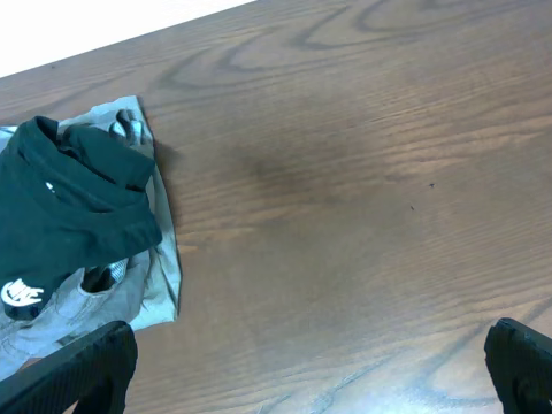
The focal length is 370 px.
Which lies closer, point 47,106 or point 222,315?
point 222,315

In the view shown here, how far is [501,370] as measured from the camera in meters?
0.084

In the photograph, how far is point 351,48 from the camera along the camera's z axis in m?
0.516

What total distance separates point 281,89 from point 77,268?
1.069ft

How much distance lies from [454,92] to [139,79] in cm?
43.7

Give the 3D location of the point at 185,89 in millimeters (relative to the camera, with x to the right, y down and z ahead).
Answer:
(-124, -165, 535)

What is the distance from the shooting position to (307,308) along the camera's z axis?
0.411 m

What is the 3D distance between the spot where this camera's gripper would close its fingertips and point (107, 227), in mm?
331

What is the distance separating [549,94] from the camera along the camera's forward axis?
0.447 meters

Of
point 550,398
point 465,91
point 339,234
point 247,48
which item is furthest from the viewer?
point 247,48

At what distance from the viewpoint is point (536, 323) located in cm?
36.6

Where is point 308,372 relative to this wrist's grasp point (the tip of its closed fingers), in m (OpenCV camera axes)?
(0.027, 0.140, 0.295)

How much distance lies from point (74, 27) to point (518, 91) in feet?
2.004

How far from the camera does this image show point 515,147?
431mm

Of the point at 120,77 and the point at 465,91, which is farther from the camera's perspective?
the point at 120,77

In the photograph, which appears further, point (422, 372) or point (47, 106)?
point (47, 106)

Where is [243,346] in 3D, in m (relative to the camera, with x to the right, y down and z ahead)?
(-0.035, 0.151, 0.409)

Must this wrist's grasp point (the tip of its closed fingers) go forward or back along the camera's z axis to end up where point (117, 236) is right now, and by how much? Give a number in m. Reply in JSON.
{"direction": "forward", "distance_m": 0.285}

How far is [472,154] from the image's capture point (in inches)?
17.23

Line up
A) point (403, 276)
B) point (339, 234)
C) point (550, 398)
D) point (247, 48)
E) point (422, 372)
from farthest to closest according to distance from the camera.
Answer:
point (247, 48) > point (339, 234) > point (403, 276) > point (422, 372) > point (550, 398)

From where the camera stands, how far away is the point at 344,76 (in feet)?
1.650

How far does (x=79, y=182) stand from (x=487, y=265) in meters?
0.433

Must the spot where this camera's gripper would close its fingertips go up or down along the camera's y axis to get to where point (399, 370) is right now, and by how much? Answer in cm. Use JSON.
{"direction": "down", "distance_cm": 13.6}

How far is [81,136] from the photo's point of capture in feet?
1.335

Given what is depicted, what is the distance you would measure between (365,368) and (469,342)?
0.373 feet

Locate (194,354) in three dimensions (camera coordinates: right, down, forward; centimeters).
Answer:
(-8.7, 16.0, 41.4)

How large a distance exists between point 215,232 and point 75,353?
381 mm
